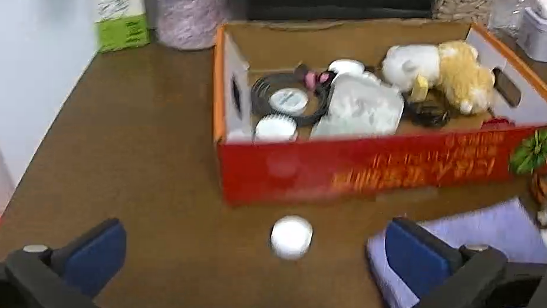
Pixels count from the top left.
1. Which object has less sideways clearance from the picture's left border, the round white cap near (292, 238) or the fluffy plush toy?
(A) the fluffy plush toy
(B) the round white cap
(B)
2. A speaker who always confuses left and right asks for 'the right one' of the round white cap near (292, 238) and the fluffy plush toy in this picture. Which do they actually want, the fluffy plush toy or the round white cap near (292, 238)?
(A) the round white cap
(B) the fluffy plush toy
(A)
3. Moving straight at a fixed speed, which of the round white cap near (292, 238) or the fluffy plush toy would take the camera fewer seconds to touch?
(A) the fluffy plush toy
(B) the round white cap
(B)
